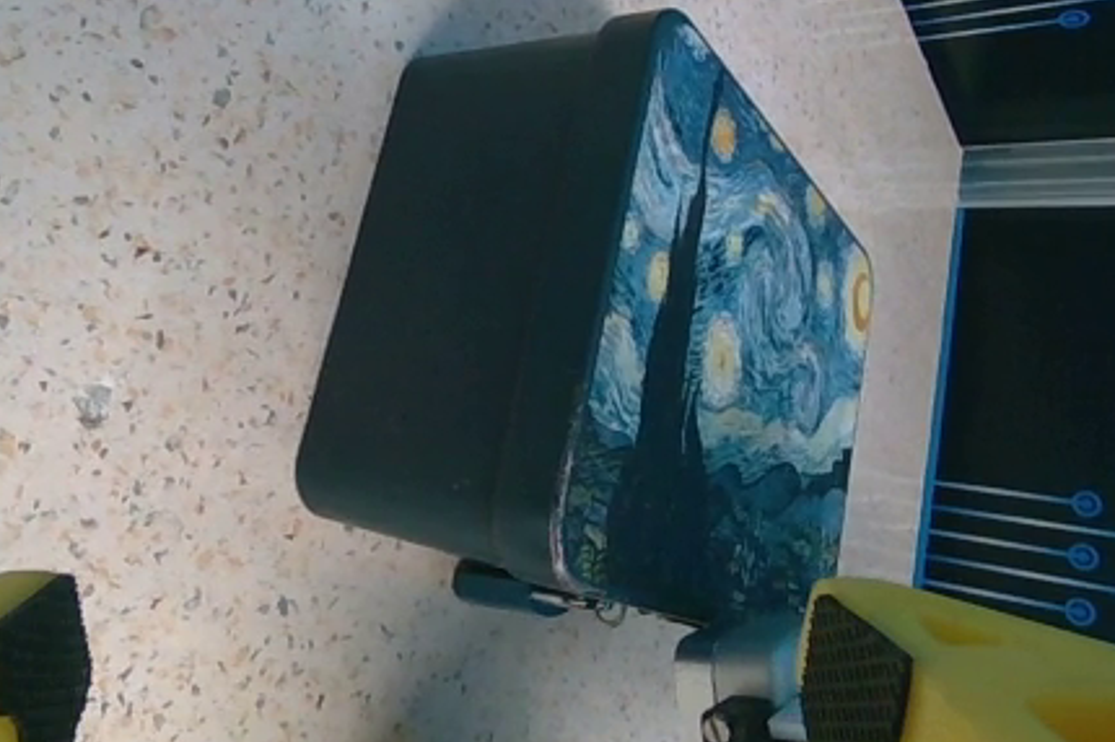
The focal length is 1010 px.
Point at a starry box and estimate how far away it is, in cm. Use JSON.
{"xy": [587, 393], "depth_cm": 19.8}
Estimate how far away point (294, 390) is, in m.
0.239
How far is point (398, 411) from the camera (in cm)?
22.6
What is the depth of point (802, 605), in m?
0.292
